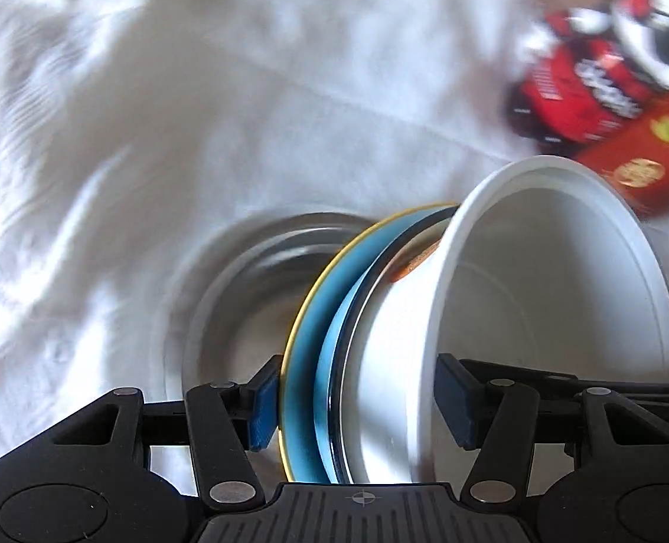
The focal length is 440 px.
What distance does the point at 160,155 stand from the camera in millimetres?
256

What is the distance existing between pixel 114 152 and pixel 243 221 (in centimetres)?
9.4

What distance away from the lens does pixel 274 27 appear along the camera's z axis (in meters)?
0.287

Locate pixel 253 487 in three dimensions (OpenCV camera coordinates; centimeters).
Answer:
(-1.3, 3.4, 6.3)

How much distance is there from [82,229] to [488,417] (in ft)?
0.747

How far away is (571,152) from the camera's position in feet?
1.262

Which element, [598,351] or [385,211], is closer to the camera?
[598,351]

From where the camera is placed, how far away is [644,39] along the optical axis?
23.6 centimetres

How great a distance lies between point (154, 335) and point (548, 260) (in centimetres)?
20.6

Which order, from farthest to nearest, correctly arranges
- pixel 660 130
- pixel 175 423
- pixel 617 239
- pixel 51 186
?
pixel 660 130
pixel 51 186
pixel 617 239
pixel 175 423

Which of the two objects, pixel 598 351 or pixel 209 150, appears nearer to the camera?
pixel 598 351

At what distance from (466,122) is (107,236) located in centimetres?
29.9

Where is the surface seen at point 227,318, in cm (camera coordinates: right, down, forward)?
(-6.3, 2.8, 25.3)

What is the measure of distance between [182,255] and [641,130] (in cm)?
39.7

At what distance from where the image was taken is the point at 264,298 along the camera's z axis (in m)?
0.259

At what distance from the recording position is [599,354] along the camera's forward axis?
0.159 m

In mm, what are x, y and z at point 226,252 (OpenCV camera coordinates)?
(-66, -11, 262)

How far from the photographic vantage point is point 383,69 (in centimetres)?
32.7

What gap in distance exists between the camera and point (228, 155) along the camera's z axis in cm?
28.3

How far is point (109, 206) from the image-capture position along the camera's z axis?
0.762ft

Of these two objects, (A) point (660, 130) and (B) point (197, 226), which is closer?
(B) point (197, 226)

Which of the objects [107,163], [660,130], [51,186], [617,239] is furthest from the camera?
[660,130]

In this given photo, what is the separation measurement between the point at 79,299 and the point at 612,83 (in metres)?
0.410
